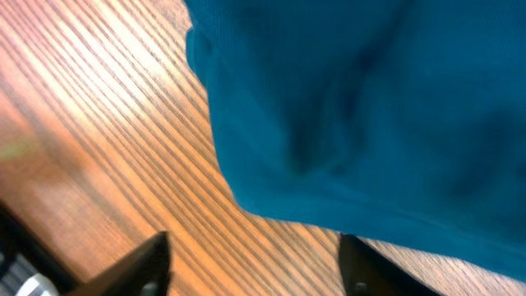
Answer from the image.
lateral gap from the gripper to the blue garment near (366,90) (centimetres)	5.4 right
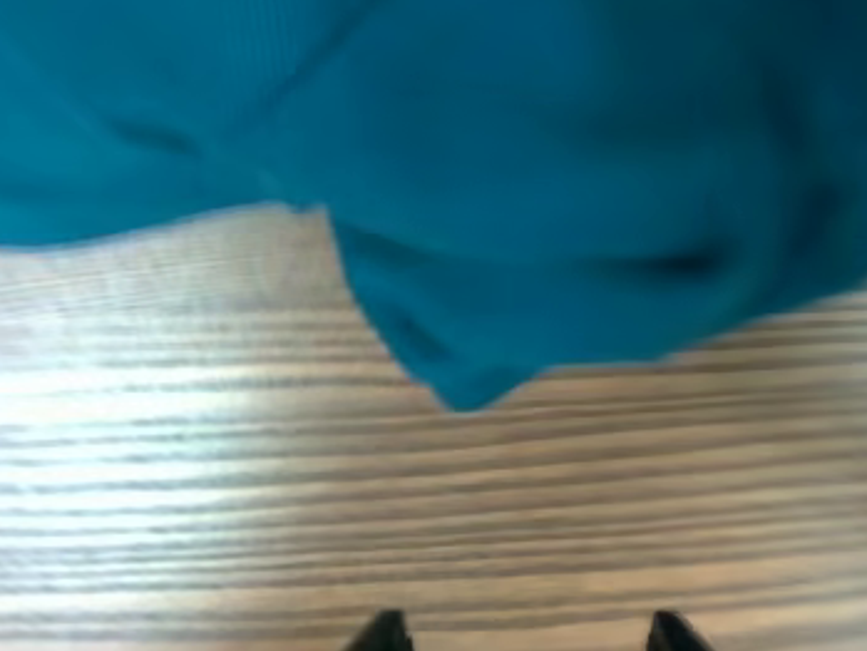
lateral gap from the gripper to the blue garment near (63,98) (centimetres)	9.7 left
